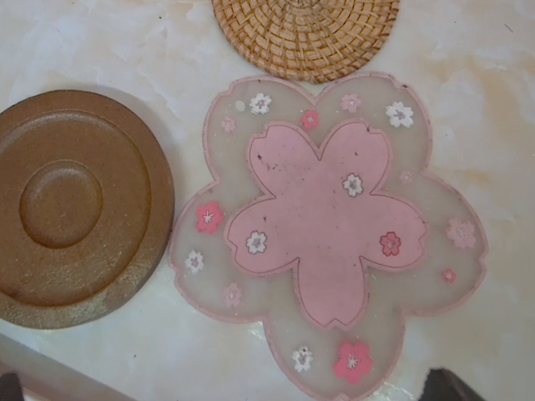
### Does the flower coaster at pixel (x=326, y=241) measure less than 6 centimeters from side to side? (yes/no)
no

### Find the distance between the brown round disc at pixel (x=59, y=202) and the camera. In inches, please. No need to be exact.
approximately 8 inches

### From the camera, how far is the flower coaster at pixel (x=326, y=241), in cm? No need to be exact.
approximately 21 centimeters

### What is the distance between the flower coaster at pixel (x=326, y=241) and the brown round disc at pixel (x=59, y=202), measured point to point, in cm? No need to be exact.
approximately 13 centimeters

